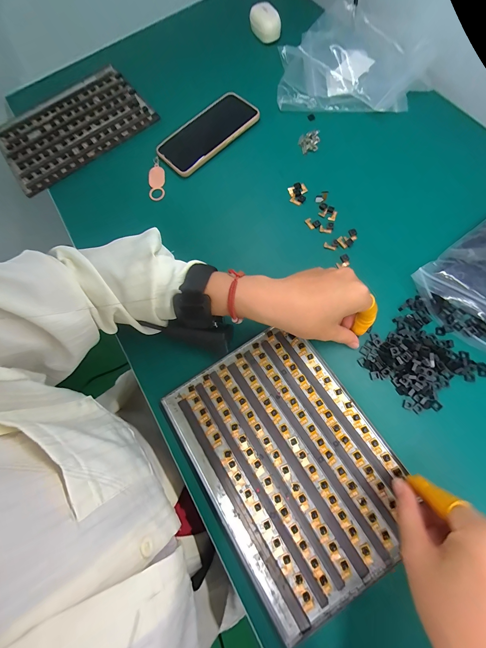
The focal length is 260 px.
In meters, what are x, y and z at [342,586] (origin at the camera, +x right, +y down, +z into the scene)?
(0.092, 0.241, 0.243)

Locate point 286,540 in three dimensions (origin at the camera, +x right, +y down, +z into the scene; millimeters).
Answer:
(43, 210, 257)

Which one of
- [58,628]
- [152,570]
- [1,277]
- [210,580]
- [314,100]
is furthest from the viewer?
[314,100]

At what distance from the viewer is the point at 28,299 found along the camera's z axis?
8.05 inches

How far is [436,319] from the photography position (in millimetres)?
294

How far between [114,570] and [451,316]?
37.8 cm

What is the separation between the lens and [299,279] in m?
0.253

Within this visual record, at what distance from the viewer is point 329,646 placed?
0.234 meters

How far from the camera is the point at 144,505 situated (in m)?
0.219

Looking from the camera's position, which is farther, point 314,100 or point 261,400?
point 314,100

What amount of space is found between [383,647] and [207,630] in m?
0.187

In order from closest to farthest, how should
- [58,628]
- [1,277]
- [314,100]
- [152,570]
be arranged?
[58,628], [152,570], [1,277], [314,100]

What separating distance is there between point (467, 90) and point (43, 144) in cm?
83.4

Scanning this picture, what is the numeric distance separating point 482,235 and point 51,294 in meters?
0.447

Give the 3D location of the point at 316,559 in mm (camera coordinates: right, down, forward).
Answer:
(70, 225, 252)

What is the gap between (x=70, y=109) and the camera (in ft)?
1.445

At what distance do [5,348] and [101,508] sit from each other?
133mm

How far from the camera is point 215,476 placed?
0.926 ft

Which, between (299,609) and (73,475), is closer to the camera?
(73,475)

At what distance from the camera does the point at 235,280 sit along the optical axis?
24.3 centimetres

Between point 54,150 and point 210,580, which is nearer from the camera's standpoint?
point 210,580

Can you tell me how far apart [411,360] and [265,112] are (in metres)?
0.431

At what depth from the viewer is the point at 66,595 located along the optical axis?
5.85 inches
